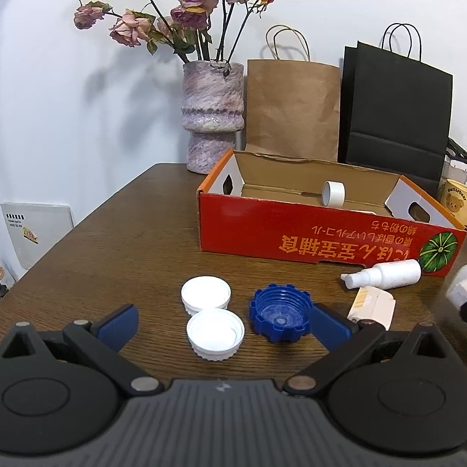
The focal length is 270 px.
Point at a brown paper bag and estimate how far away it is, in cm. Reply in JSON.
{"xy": [292, 111], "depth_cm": 51.0}
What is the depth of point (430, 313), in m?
0.211
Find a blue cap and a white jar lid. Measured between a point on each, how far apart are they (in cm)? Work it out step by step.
Blue cap: at (278, 308), depth ~ 20.9 cm
White jar lid: at (203, 292), depth ~ 22.1 cm
Difference in the image plane ~ 6.3 cm
Depth difference = 22.1 - 20.9 = 1.2 cm
Distance = sqrt(difference in the image plane**2 + depth difference**2) = sqrt(6.3**2 + 1.2**2) = 6.4 cm
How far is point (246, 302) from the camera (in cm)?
23.6
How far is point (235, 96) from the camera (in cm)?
48.4
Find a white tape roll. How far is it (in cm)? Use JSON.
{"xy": [334, 190], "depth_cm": 39.8}
